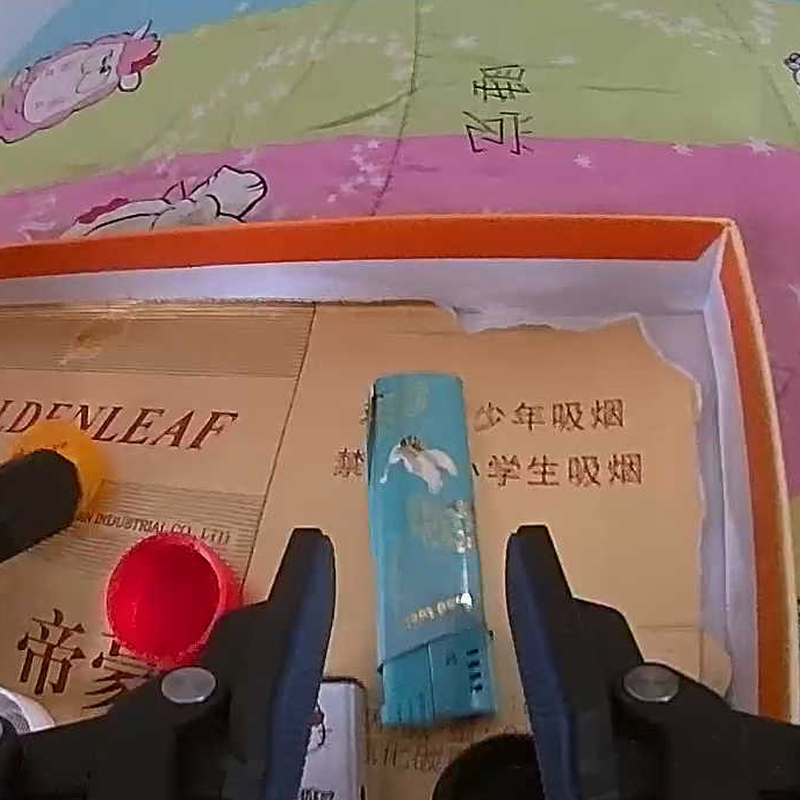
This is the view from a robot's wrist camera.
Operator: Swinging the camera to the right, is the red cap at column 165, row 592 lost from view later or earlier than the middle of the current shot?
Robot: Earlier.
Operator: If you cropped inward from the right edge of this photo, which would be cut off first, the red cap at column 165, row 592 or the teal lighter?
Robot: The teal lighter.
